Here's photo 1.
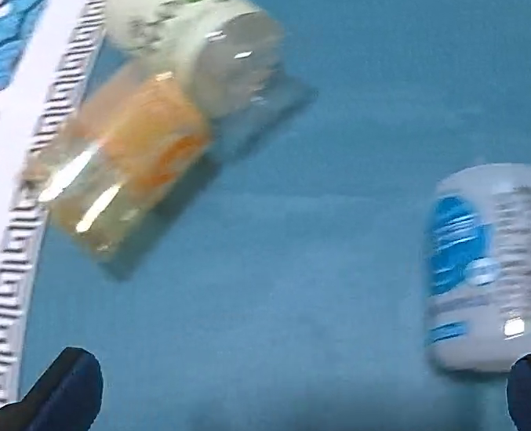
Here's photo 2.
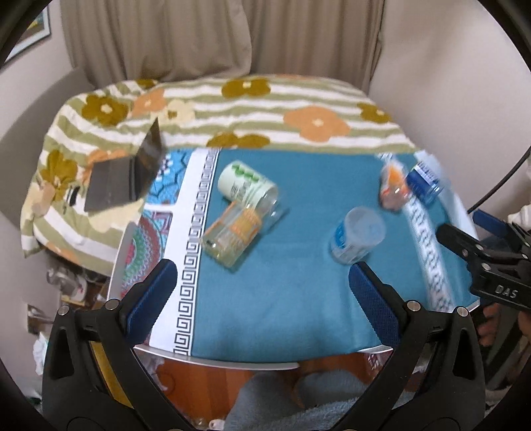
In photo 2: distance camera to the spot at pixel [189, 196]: 36.7 cm
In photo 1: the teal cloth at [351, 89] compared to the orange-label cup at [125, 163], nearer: the orange-label cup
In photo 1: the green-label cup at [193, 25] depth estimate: 21.4 cm
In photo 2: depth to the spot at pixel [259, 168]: 41.3 cm
